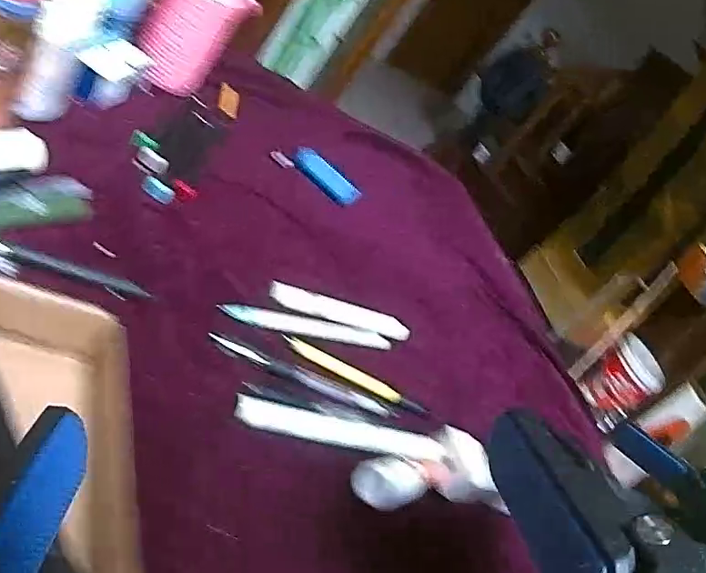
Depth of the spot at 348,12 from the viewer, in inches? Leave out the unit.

55.2

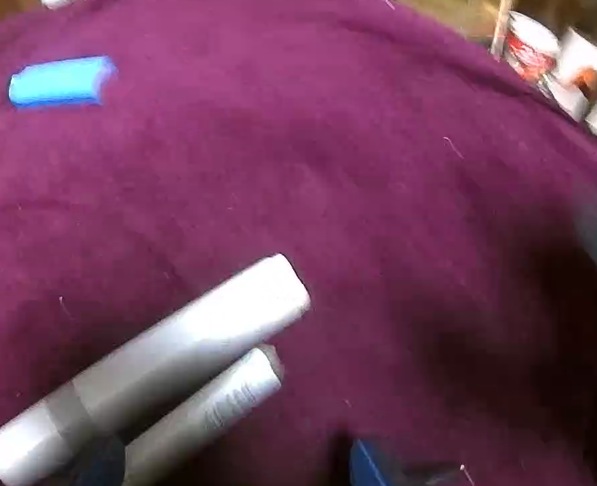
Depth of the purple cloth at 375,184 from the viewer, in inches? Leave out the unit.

7.8

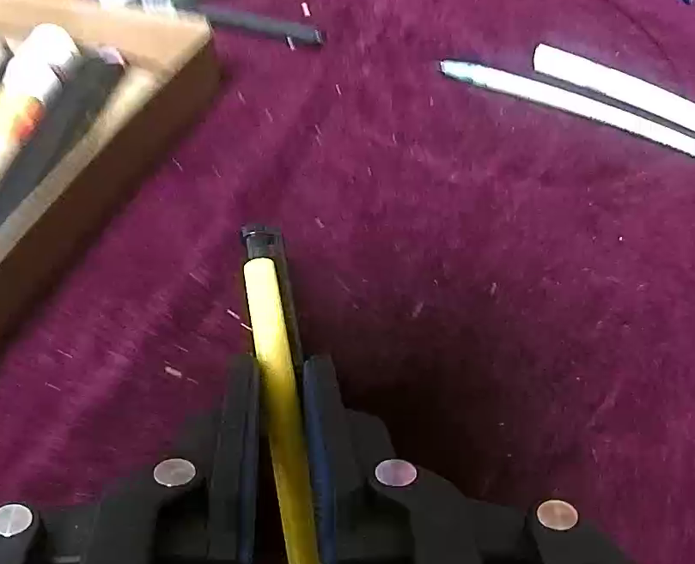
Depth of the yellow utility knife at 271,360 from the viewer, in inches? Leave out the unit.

4.9

